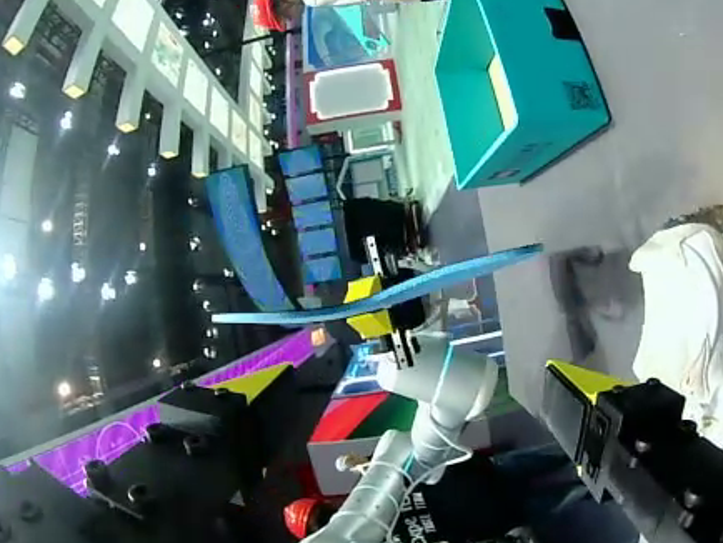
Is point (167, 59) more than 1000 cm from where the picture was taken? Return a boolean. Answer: false
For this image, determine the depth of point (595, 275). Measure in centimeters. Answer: 45.6
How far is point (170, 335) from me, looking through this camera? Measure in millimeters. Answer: 6340
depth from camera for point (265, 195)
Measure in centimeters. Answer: 802.4
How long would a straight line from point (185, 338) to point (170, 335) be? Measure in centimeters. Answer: 45.8
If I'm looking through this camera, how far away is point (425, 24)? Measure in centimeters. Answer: 408.0
